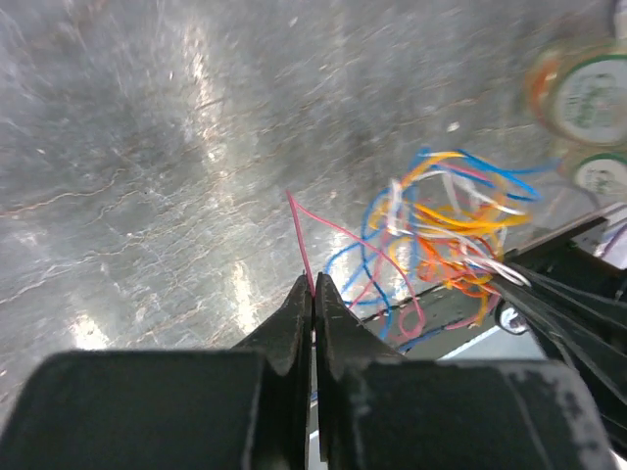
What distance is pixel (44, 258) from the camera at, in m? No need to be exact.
0.17m
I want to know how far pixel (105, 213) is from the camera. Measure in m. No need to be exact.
0.17m
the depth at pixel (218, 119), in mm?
175mm
